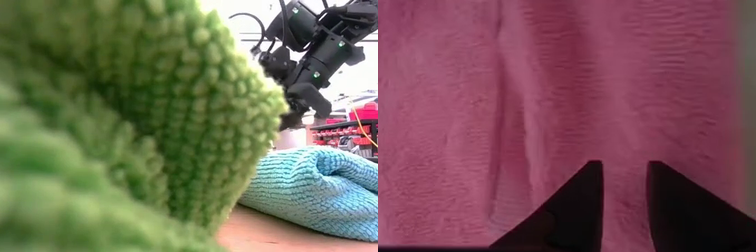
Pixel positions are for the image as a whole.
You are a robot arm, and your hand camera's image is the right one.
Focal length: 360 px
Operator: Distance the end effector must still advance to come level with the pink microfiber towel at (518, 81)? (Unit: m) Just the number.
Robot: 0.050
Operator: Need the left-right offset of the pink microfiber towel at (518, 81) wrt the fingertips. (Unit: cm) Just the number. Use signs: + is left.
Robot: 4.4
